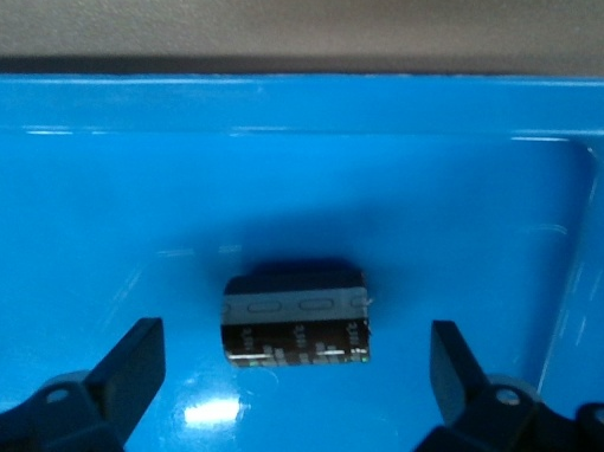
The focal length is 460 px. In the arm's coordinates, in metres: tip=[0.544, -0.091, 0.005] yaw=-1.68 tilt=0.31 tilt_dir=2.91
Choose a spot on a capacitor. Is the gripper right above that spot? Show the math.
Capacitor: pixel (297, 327)
Going straight down, the gripper lands at: (300, 322)
Gap right in the picture ≈ 0.003 m
Gap up in the picture ≈ 0.021 m
Picture right, in the arm's axes = (cos(yaw), sin(yaw)) = (cos(-1.68), sin(-1.68)) = (-0.109, -0.994)
Picture up, in the arm's axes = (-sin(yaw), cos(yaw)) = (0.994, -0.109)
Move = gap right · picture right + gap up · picture up = 0.003 · (-0.109, -0.994) + 0.021 · (0.994, -0.109) = (0.021, -0.005) m
New position = tip + move = (0.544, -0.091) + (0.021, -0.005) = (0.565, -0.096) m
Length of the move = √(0.021² + (-0.005)²) = 0.022 m
Lined up (within 0.02 m)? 0.022 ≥ 0.02, so no
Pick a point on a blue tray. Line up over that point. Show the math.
Blue tray: pixel (418, 181)
Going straight down, the gripper lands at: (300, 322)
Gap right in the picture ≈ 0.042 m
Gap up in the picture ≈ 0.059 m
Picture right, in the arm's axes = (cos(yaw), sin(yaw)) = (cos(-1.68), sin(-1.68)) = (-0.109, -0.994)
Picture up, in the arm's axes = (-sin(yaw), cos(yaw)) = (0.994, -0.109)
Move = gap right · picture right + gap up · picture up = 0.042 · (-0.109, -0.994) + 0.059 · (0.994, -0.109) = (0.054, -0.048) m
New position = tip + move = (0.544, -0.091) + (0.054, -0.048) = (0.598, -0.139) m
Length of the move = √(0.054² + (-0.048)²) = 0.072 m
Lined up to begin with (within 0.02 m)? 0.072 ≥ 0.02, so no
